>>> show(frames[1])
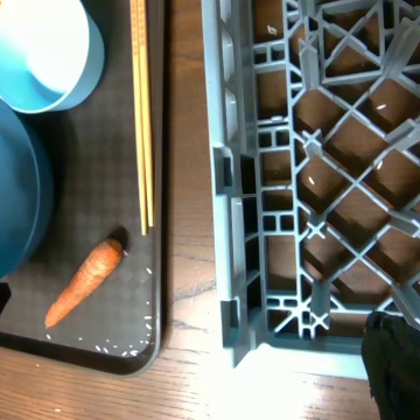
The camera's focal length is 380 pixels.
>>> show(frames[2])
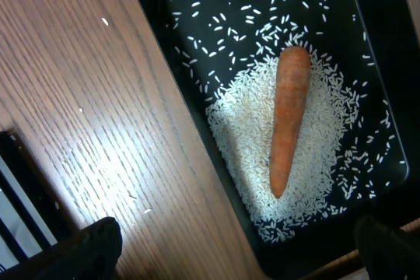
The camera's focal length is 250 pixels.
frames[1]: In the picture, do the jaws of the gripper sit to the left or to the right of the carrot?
Right.
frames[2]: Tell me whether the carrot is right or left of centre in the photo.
Right.
